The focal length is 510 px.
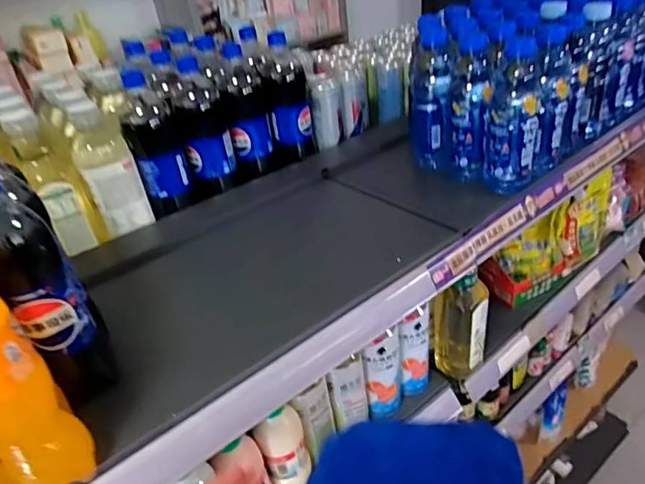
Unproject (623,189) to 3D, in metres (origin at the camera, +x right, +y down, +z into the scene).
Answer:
(0.652, -0.110, 1.078)

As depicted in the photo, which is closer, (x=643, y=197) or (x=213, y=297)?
(x=213, y=297)

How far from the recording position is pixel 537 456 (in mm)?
1262

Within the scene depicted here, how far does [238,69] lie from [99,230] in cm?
33.2

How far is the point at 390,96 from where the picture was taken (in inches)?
42.41

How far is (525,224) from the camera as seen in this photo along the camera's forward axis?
2.451ft

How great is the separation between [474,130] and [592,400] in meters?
1.036

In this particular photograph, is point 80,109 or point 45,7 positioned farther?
point 45,7

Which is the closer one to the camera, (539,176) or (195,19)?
(539,176)

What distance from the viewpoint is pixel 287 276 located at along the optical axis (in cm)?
79.9

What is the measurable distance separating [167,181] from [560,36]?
59.0cm

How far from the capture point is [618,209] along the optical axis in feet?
3.548

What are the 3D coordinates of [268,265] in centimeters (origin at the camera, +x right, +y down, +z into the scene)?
(-8.3, 3.9, 80.5)

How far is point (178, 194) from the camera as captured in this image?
0.814m

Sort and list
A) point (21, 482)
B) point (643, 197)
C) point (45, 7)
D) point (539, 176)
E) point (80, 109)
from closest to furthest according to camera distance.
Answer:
point (21, 482) < point (80, 109) < point (539, 176) < point (643, 197) < point (45, 7)

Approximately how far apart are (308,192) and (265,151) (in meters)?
0.125

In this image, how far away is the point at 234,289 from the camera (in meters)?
0.802

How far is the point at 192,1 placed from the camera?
191.5cm

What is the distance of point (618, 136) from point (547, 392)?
604 millimetres

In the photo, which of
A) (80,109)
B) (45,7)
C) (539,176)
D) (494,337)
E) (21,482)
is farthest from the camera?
(45,7)

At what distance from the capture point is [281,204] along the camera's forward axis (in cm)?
82.3

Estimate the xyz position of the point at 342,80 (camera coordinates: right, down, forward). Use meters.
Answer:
(0.039, -0.284, 0.950)

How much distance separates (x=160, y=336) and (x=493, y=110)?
0.575 m
